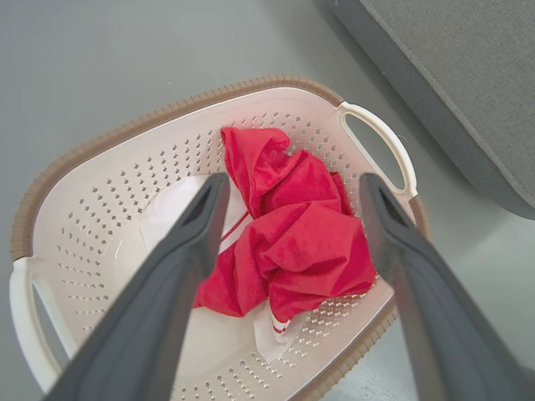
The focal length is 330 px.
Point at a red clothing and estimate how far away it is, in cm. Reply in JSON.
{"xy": [297, 261], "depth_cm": 24.2}
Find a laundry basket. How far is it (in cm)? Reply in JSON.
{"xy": [86, 198], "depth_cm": 22.2}
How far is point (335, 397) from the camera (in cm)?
30.0
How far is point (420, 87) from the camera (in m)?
0.403
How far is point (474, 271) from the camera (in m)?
0.397
